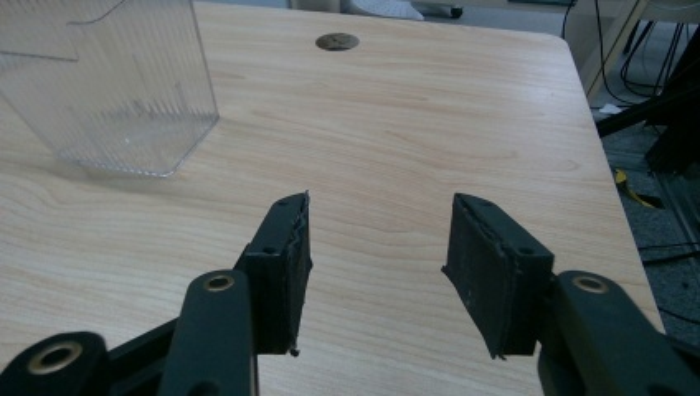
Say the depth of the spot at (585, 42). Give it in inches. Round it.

54 inches

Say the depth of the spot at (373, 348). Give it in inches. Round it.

7 inches

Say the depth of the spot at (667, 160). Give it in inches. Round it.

43 inches

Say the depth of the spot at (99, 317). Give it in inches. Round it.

7 inches

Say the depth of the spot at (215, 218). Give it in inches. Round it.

9 inches

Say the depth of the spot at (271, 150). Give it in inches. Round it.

11 inches

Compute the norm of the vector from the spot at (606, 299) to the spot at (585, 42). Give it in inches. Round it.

66 inches

